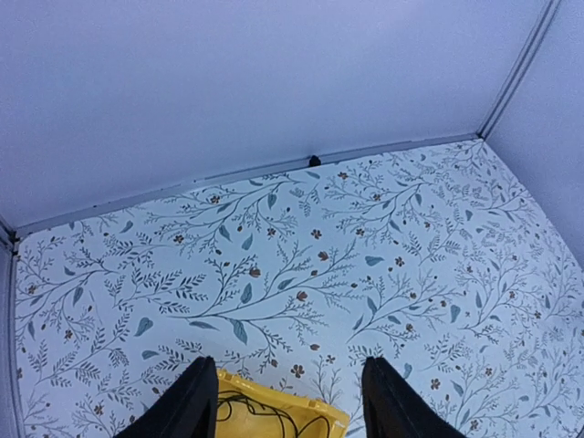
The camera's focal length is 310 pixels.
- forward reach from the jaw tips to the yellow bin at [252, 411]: 12.5 centimeters
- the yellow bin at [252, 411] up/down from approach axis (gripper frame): 26.0 centimeters down
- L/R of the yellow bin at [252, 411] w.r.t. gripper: left
